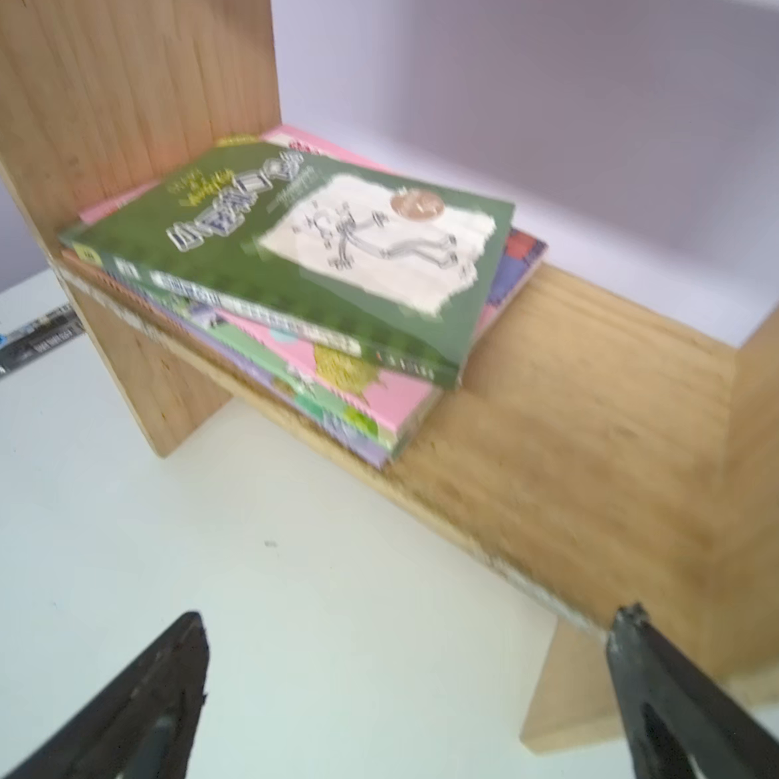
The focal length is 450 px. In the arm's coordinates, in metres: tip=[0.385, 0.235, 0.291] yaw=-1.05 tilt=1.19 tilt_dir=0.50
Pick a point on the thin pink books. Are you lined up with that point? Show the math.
Thin pink books: at (378, 400)
Spot straight below the gripper: (380, 757)
Error right in the picture ≈ -0.010 m
Error up in the picture ≈ 0.098 m
Picture right, in the arm's axes = (cos(yaw), sin(yaw)) = (cos(-1.05), sin(-1.05)) = (0.498, -0.867)
Picture up, in the arm's axes = (-sin(yaw), cos(yaw)) = (0.867, 0.498)
Move = error right * picture right + error up * picture up = -0.010 * (0.498, -0.867) + 0.098 * (0.867, 0.498) = (0.080, 0.057) m
Target = tip + move = (0.385, 0.235) + (0.080, 0.057) = (0.465, 0.292) m
Length of the move = sqrt(0.080^2 + 0.057^2) = 0.098 m
Lined up (within 0.02 m)? 0.098 >= 0.02, so no
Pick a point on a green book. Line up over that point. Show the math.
Green book: at (217, 270)
Spot straight below the gripper: (380, 757)
Error right in the picture ≈ -0.093 m
Error up in the picture ≈ 0.163 m
Picture right, in the arm's axes = (cos(yaw), sin(yaw)) = (cos(-1.05), sin(-1.05)) = (0.498, -0.867)
Picture up, in the arm's axes = (-sin(yaw), cos(yaw)) = (0.867, 0.498)
Move = error right * picture right + error up * picture up = -0.093 * (0.498, -0.867) + 0.163 * (0.867, 0.498) = (0.095, 0.162) m
Target = tip + move = (0.385, 0.235) + (0.095, 0.162) = (0.480, 0.397) m
Length of the move = sqrt(0.095^2 + 0.162^2) = 0.188 m
Lined up to begin with (within 0.02 m)? 0.188 >= 0.02, so no
